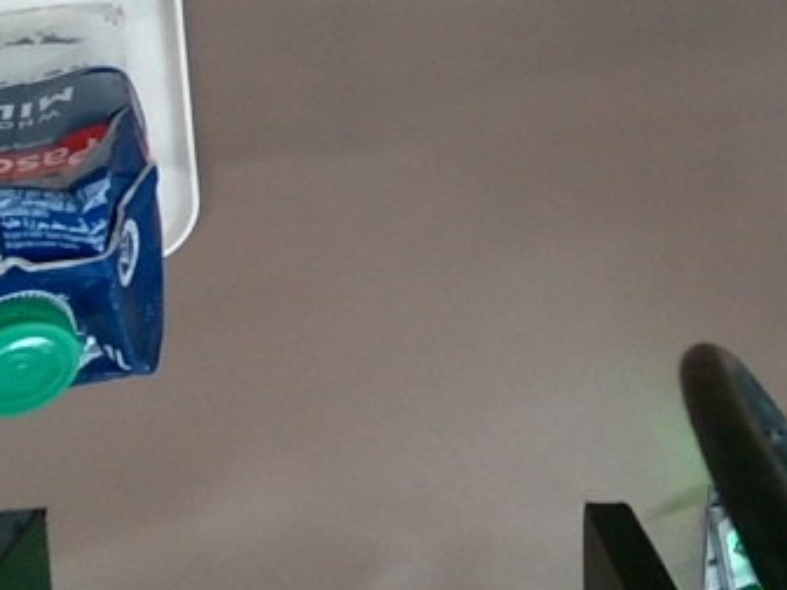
| Gripper-view vertical move to the milk located at (10, 242) | Up. |
| sideways move to the milk located at (10, 242) | Left: 7 cm. |
| depth reading for the milk located at (10, 242) | 21 cm. |
